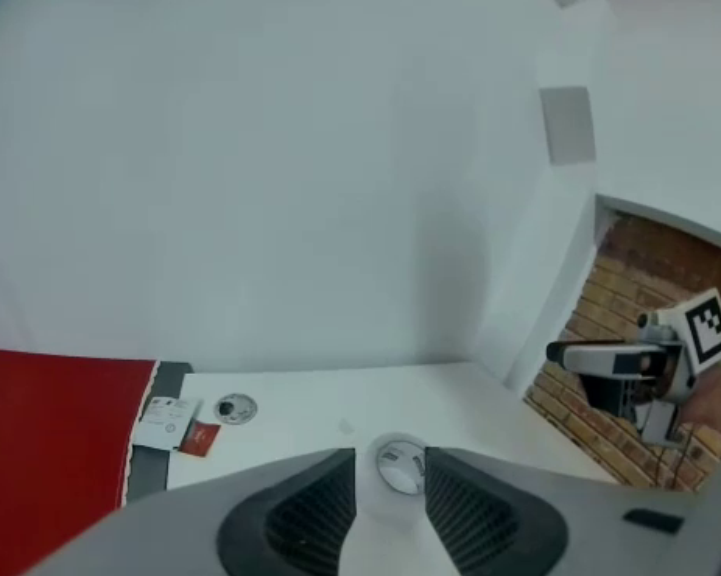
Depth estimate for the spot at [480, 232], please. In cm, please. Depth: 58.9 centimetres.
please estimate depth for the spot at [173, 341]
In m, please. 0.415 metres from the camera.
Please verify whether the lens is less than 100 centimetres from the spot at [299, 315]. Yes
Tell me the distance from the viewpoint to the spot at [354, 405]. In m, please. The spot at [354, 405] sits about 0.435 metres away.
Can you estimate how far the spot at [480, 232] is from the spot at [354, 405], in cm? I'd say 53.9 centimetres.
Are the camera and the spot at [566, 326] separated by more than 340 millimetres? Yes
